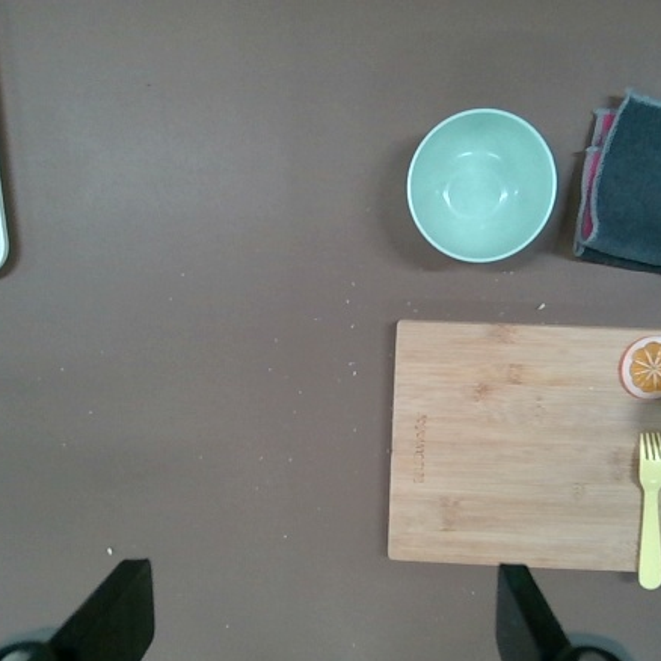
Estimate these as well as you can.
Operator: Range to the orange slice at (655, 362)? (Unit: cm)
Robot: I'd say 52.2 centimeters.
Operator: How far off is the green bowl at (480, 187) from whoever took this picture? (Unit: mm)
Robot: About 508 millimeters.
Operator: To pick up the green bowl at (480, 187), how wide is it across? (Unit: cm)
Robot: 11.8 centimeters, roughly.
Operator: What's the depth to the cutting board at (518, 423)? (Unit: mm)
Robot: Approximately 544 millimeters.
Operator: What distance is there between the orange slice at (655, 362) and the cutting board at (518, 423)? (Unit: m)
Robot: I get 0.133 meters.
